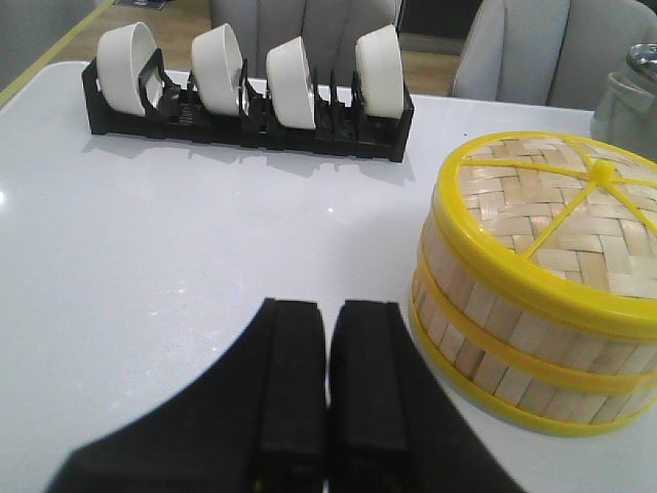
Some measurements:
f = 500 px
- Estimate the true distance between the spot at (x=569, y=275) and the spot at (x=434, y=318). Measure in centimetres. Digits only.
= 12.5
- Checking: how far is the spot at (x=308, y=110) from my camera right now in centimetres? Digits only.
= 63.6
- Along the viewing direction, how far away is the spot at (x=434, y=318) in centimetres? Digits only.
= 41.4
- For this image, determine the depth of the spot at (x=114, y=184). Measure in centimetres. Digits only.
= 56.7
- What's the spatial distance between the spot at (x=308, y=110) and the spot at (x=477, y=446) in centimetres? Digits only.
= 59.0
- Give an estimate of the distance between the spot at (x=495, y=153) and the spot at (x=259, y=323). Measure in centimetres. Digits only.
= 35.6
- i need the depth for the spot at (x=477, y=446)
Measure in centimetres. Digits only.
= 7.4
- How far off is the spot at (x=569, y=275) from whoever took this picture in centimetres? Digits only.
= 31.7
